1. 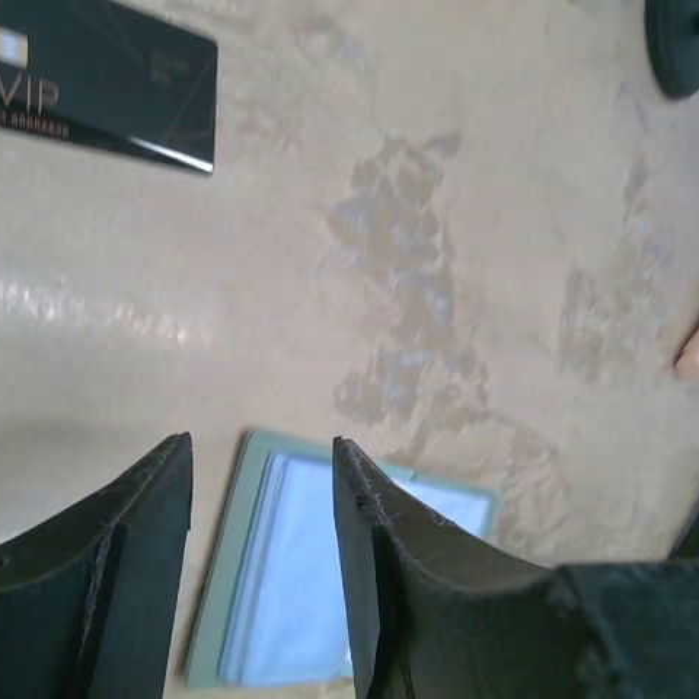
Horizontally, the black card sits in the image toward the left.
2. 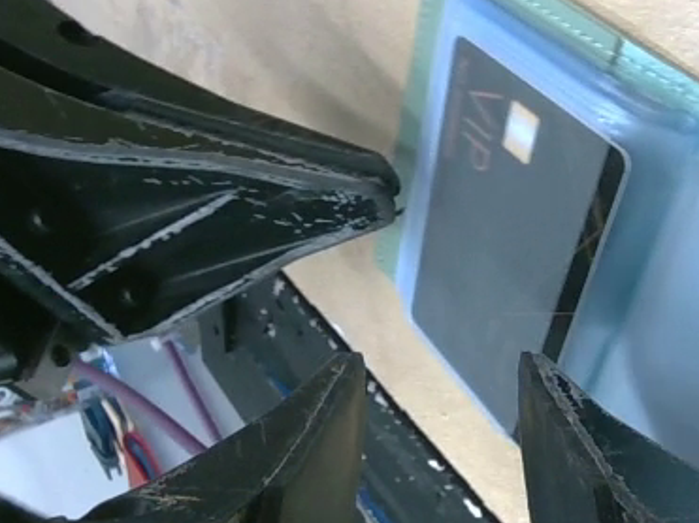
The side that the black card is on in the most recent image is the right.
